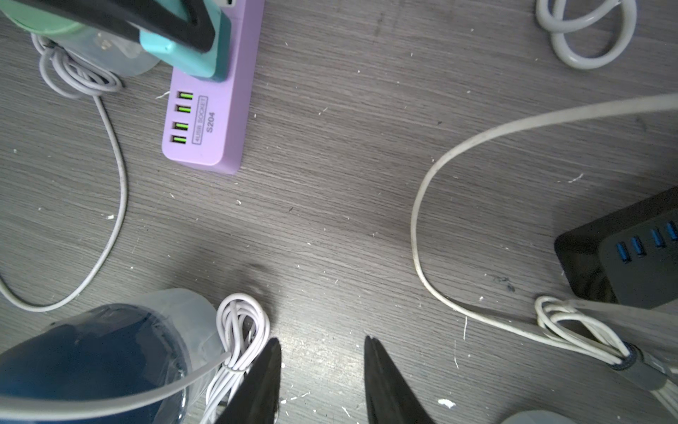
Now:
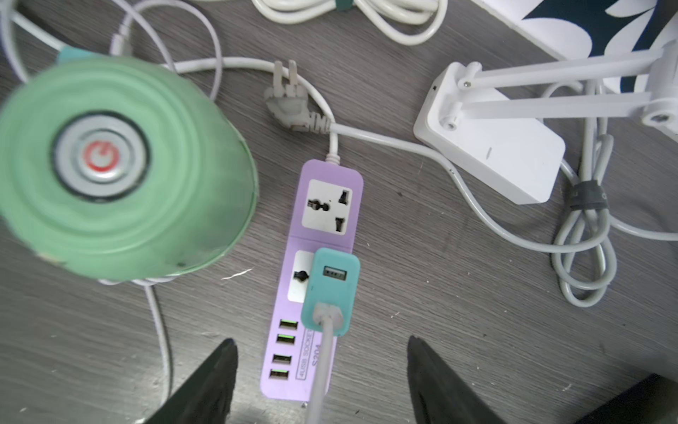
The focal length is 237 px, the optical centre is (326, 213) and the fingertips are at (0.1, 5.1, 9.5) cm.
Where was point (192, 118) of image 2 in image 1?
out of view
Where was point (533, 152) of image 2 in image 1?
out of view
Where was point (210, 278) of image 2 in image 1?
[147, 99]
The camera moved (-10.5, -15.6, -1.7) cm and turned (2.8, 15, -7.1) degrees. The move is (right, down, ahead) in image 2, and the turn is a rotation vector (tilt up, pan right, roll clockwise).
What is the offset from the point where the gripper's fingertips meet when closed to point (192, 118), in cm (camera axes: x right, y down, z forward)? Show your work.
In image 1: out of view, so can't triangulate
Depth ≈ 8.2 cm
Right of the camera ≈ -4.6 cm
Down from the camera ≈ -3.1 cm
From the fingertips = (right, down, depth) - fingertips = (-4.6, -3.1, 8.2) - (0.1, 5.1, 9.5) = (-4.7, -8.2, -1.3) cm
Between the fingers? no
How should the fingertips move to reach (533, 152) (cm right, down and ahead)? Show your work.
In image 1: out of view, so can't triangulate
Depth ≈ 21.8 cm
Right of the camera ≈ 19.0 cm
Down from the camera ≈ -5.3 cm
From the fingertips = (right, down, depth) - fingertips = (19.0, -5.3, 21.8) - (0.1, 5.1, 9.5) = (18.9, -10.4, 12.3) cm
Between the fingers? no
